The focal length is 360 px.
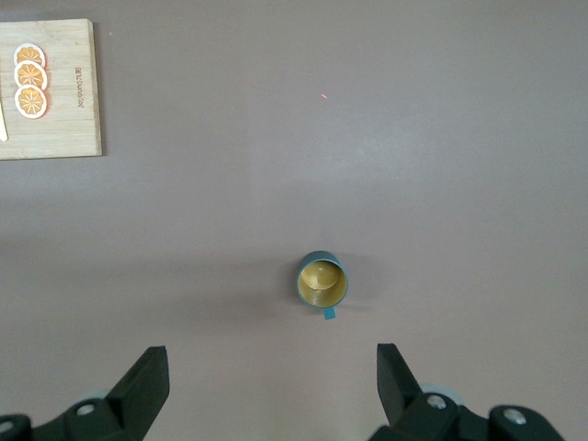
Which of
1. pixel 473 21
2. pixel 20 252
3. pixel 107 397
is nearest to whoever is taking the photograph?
pixel 107 397

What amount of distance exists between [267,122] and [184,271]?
0.318m

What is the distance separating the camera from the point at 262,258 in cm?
66.3

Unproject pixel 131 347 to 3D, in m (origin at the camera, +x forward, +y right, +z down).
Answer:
(0.689, -0.321, 0.245)

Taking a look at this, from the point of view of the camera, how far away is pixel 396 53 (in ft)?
2.035

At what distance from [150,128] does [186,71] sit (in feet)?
0.404

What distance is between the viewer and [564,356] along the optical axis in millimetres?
653

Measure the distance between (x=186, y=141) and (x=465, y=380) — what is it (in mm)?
686

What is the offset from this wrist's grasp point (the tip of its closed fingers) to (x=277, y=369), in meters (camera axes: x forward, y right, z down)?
(0.517, -0.025, 0.224)

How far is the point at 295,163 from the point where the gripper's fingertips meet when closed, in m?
0.509

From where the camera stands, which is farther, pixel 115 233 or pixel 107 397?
pixel 115 233

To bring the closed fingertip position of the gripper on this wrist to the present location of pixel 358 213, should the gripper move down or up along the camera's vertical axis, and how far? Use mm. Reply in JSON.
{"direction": "up", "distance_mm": 75}

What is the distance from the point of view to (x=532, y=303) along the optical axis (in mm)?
647

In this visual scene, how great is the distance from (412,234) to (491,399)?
350 mm

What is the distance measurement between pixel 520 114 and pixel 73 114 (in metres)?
0.798

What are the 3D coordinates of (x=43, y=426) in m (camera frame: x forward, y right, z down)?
(0.105, -0.075, 0.061)

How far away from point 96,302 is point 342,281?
47.3 cm

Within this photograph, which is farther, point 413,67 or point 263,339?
point 263,339

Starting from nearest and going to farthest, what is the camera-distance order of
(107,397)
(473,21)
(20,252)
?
(107,397) → (473,21) → (20,252)

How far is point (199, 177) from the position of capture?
0.655 m

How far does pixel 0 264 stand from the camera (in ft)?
2.247

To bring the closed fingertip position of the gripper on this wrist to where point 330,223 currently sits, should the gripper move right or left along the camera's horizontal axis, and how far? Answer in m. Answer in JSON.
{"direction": "right", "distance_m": 0.073}

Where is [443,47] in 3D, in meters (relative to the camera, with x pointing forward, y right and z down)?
(0.616, 0.257, -0.305)

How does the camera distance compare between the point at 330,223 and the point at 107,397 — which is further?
the point at 330,223

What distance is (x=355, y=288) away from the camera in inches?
25.99

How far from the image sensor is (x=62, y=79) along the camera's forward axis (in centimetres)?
63.5

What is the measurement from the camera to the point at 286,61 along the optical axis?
630 millimetres
